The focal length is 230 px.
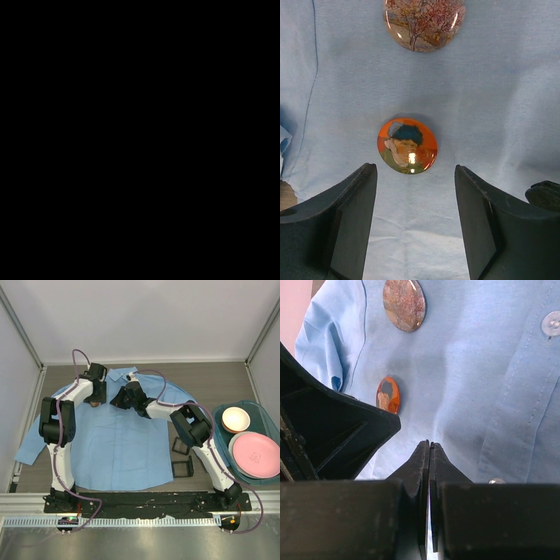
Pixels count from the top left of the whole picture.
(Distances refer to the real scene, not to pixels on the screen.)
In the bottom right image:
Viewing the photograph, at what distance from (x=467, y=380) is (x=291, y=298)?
0.44 meters

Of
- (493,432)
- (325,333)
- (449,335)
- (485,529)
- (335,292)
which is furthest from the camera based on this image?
(325,333)

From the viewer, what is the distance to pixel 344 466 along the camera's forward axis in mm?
147

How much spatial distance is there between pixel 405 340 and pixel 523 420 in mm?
123

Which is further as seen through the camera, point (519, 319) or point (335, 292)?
point (335, 292)

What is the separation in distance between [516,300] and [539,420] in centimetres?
6.4

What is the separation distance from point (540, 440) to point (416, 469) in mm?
62

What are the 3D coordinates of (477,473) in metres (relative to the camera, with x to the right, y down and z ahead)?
(0.034, 0.032, 0.138)

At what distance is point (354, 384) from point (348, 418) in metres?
0.13

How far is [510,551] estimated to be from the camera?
28mm

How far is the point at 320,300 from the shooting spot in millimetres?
286

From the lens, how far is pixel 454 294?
0.15 meters

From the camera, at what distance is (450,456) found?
157 mm

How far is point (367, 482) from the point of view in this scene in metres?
0.04

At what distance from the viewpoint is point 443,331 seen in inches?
6.40

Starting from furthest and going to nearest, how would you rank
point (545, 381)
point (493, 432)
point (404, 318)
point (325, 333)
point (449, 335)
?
1. point (325, 333)
2. point (404, 318)
3. point (449, 335)
4. point (493, 432)
5. point (545, 381)

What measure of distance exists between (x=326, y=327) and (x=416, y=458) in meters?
0.27

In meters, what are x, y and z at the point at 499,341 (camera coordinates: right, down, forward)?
(0.045, -0.044, 0.128)

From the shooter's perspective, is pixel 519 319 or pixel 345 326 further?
pixel 345 326

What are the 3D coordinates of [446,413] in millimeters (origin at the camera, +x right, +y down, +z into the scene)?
(18, -4, 160)

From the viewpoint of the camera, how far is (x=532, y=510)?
1.23 inches

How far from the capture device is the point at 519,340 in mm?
118

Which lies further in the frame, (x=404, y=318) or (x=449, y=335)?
(x=404, y=318)
